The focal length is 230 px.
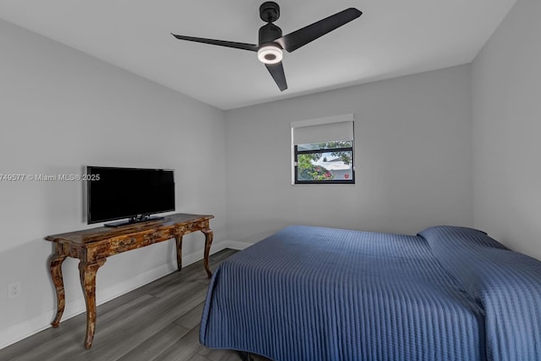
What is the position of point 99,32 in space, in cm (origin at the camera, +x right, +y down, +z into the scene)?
(-148, -128, 201)

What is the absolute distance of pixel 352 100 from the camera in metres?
3.21

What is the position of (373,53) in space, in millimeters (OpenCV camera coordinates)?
(1068, -1315, 2357)

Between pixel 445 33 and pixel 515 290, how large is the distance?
83.2 inches

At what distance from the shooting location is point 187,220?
2.69m

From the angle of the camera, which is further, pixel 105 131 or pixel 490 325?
pixel 105 131

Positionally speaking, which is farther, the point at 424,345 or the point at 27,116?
the point at 27,116

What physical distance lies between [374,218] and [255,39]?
2556 millimetres

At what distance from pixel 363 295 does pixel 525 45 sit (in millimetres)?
2030

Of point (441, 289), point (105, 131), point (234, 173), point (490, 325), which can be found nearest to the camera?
point (490, 325)

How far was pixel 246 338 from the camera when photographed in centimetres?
156

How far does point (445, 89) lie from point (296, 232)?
8.01ft

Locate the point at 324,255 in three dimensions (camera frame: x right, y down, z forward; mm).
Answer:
(435, 602, 1848)

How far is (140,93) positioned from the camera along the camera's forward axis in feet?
9.36

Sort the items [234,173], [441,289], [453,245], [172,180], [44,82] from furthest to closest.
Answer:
[234,173] → [172,180] → [44,82] → [453,245] → [441,289]

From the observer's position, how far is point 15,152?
1910 mm

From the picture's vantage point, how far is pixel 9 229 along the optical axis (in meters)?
1.87

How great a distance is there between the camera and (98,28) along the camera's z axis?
1962 mm

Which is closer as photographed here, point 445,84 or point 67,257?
point 67,257

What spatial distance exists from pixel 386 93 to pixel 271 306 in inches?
114

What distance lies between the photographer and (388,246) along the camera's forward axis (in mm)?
2039

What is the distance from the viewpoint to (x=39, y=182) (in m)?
2.04

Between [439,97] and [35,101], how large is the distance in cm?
413
